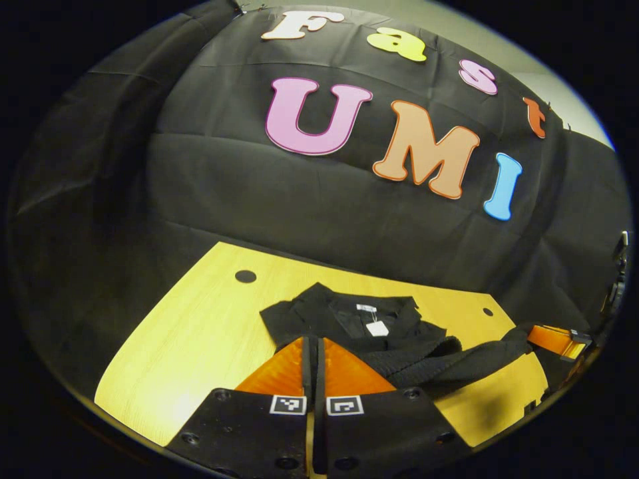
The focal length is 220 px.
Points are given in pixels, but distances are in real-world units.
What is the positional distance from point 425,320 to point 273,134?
0.71 metres

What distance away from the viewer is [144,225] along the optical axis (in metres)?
0.60

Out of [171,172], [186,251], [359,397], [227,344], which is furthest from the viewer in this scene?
[186,251]

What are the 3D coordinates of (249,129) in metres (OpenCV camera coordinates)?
(-0.208, -0.378, 0.531)

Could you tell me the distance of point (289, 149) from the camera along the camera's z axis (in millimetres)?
559

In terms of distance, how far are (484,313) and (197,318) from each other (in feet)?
2.81

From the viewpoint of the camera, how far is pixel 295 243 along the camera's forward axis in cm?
68.7

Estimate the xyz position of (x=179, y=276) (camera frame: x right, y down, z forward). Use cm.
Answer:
(-60.3, 18.0, 75.2)

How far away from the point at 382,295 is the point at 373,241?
0.20m

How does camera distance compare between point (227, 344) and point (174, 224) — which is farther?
point (174, 224)

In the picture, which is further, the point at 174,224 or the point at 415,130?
the point at 174,224

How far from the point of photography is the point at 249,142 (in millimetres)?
545

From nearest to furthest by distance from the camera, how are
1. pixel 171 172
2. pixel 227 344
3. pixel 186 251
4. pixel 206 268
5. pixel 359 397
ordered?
1. pixel 359 397
2. pixel 227 344
3. pixel 206 268
4. pixel 171 172
5. pixel 186 251

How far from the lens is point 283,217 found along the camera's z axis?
646 mm

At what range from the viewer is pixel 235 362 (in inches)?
9.69

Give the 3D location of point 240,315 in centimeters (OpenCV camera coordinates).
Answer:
(-14.5, 15.8, 34.6)

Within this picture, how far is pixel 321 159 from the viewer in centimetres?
56.7

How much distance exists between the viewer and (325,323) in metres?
0.37

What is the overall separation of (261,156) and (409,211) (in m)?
0.48

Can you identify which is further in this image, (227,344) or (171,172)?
(171,172)

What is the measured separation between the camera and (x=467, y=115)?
45.8cm

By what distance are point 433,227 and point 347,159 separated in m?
0.37

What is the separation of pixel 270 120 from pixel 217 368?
0.69 m
